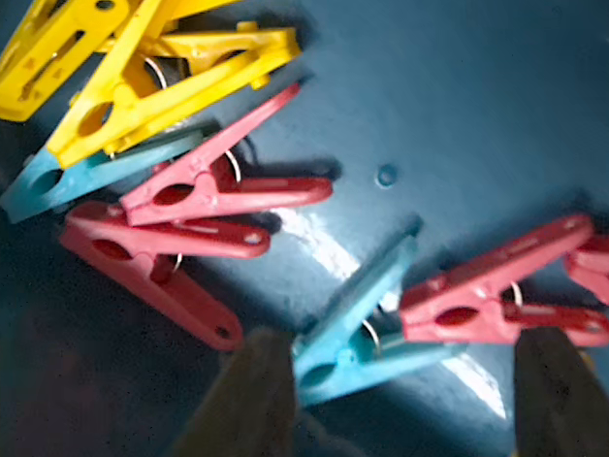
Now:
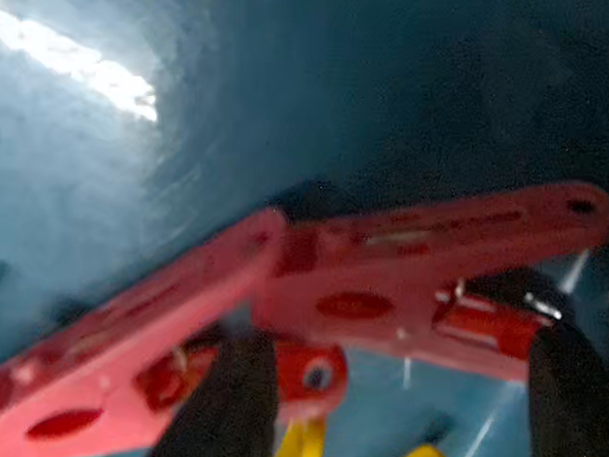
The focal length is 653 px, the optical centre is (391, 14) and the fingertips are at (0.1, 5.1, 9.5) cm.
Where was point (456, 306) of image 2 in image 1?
out of view
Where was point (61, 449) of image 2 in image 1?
[453, 333]
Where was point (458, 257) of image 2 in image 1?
out of view
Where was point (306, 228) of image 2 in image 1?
[598, 231]
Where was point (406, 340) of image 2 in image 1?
out of view
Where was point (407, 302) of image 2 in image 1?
out of view
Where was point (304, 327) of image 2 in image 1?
[598, 289]
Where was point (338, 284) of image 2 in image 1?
out of view
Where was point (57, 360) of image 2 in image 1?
[454, 279]
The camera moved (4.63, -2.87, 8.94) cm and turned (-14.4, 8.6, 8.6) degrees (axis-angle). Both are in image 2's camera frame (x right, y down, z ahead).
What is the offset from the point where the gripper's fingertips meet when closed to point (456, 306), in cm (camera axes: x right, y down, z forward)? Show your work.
Match in image 1: out of view, so can't triangulate
Depth by eye ≈ 10.0 cm
Right of the camera ≈ 1.0 cm
Down from the camera ≈ 4.1 cm
From the fingertips = (right, down, depth) - fingertips = (1.0, 4.1, 10.0) - (0.1, 5.1, 9.5) = (0.9, -1.0, 0.5) cm
Between the fingers? maybe
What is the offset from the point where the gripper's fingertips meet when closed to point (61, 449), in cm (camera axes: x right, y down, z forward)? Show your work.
Match in image 1: (453, 333)
Lens distortion: small
Without the rotation = (453, 333) rotated by (14.4, -8.6, -8.6) degrees = (385, 143)
Shift in x = 385 - 61 = 324 px
Pixels from centre = 385 - 391 = -6 px
Depth = (focal length · move right - pixels from centre · move ahead) / shift = (653 · 4.63 - (-6) · 8.94) / 324 = (3023.39 - (-53.64)) / 324 = 3077.03 / 324 = 9.5 cm
Right of the camera ≈ -4.8 cm
Down from the camera ≈ 5.9 cm
From the fingertips = (right, down, depth) - fingertips = (-4.8, 5.9, 9.5) - (0.1, 5.1, 9.5) = (-4.9, 0.8, 0.0) cm
Between the fingers? maybe
